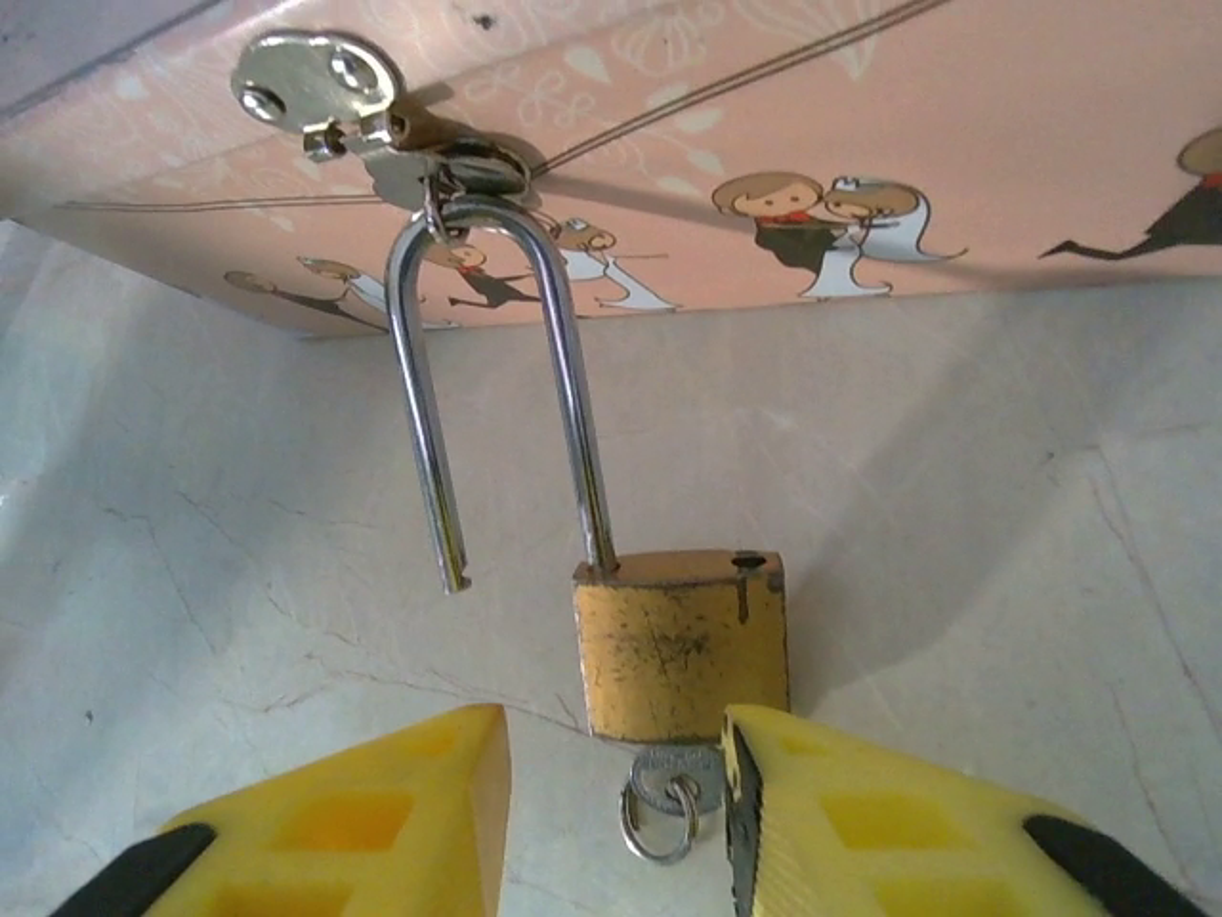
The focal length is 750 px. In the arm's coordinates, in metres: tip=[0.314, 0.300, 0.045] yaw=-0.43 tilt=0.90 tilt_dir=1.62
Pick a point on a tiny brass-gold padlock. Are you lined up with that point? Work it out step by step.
Tiny brass-gold padlock: pixel (680, 631)
Going straight down, the gripper lands at: (672, 737)
Error right in the picture ~ 0.005 m
Error up in the picture ~ 0.014 m
Picture right, in the arm's axes = (cos(yaw), sin(yaw)) = (cos(-0.43), sin(-0.43)) = (0.909, -0.417)
Picture up, in the arm's axes = (-sin(yaw), cos(yaw)) = (0.417, 0.909)
Move = error right * picture right + error up * picture up = 0.005 * (0.909, -0.417) + 0.014 * (0.417, 0.909) = (0.010, 0.011) m
New position = tip + move = (0.314, 0.300) + (0.010, 0.011) = (0.324, 0.311) m
Length of the move = sqrt(0.010**2 + 0.011**2) = 0.015 m
Lined up (within 0.02 m)? 0.015 < 0.02, so yes
